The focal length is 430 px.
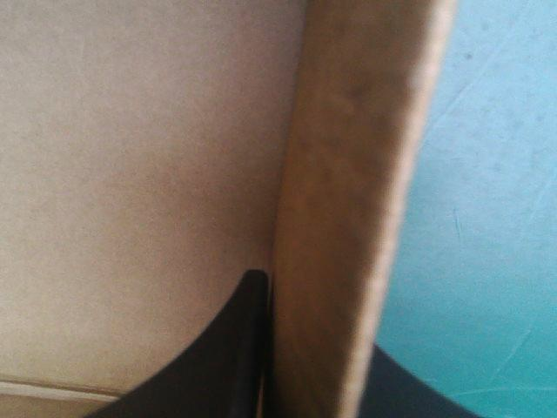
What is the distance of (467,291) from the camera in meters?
0.16

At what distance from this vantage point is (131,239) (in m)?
0.15

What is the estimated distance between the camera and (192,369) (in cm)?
7.2

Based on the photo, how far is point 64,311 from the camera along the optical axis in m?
0.16

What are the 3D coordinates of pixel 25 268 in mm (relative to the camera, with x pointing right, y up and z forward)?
(-93, -29, 160)

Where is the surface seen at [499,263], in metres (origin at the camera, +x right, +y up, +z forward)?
(0.080, -0.027, 0.156)

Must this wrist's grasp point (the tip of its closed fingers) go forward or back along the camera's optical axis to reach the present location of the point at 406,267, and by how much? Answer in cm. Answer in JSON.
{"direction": "forward", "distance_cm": 3.5}

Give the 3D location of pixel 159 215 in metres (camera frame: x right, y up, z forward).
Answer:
(-0.041, -0.009, 0.152)

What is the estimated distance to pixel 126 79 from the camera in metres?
0.14

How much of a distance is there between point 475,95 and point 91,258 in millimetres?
144

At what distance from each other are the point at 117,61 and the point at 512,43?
124 millimetres

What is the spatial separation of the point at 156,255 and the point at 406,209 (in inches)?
3.58

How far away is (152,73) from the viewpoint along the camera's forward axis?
0.453 ft

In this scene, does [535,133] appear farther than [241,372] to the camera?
Yes

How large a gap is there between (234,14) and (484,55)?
0.08 metres

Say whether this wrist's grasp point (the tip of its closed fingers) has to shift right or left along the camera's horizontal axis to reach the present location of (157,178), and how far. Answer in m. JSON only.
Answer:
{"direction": "left", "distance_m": 0.042}

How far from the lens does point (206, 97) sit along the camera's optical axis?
14.0cm

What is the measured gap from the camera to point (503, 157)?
14.5cm

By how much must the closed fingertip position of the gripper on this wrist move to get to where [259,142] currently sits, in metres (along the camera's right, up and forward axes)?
(-0.007, 0.048, 0.021)

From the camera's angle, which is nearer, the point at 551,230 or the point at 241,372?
the point at 241,372

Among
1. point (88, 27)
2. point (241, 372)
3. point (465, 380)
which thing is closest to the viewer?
point (241, 372)

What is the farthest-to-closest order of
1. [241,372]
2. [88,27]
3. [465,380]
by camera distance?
[465,380]
[88,27]
[241,372]

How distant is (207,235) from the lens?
15.3 centimetres

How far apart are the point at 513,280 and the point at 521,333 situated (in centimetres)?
2.3

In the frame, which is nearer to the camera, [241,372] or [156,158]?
[241,372]

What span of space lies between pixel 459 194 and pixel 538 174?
0.03m

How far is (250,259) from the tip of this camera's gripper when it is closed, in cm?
3.5
